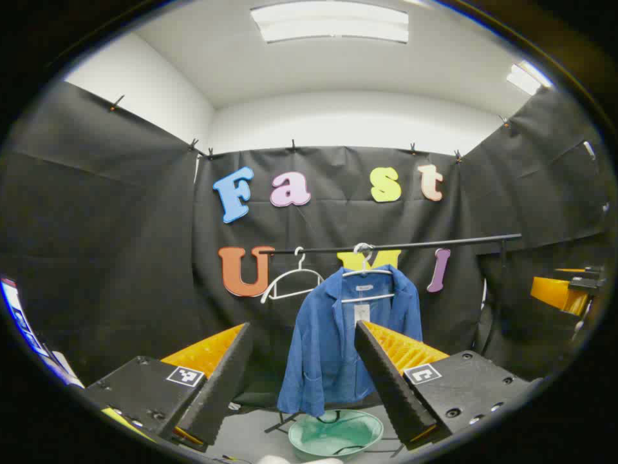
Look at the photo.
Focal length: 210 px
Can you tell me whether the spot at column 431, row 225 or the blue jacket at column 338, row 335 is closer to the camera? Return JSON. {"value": "blue jacket at column 338, row 335"}
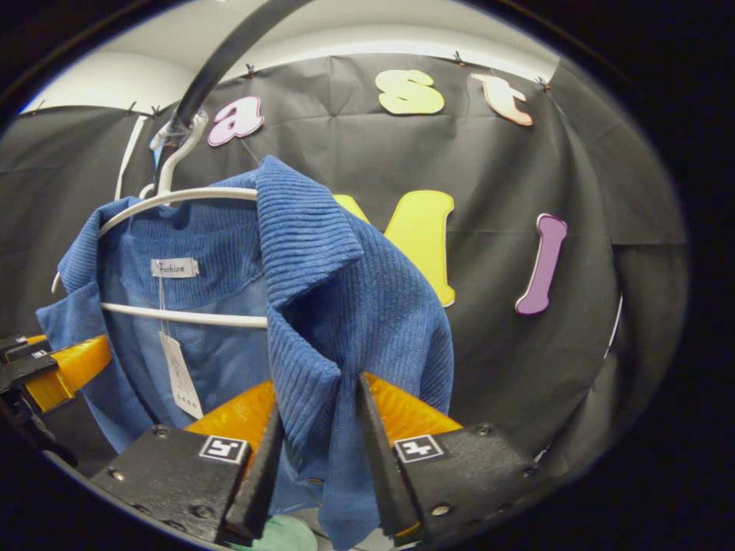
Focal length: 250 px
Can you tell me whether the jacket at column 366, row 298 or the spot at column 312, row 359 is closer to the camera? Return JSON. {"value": "spot at column 312, row 359"}
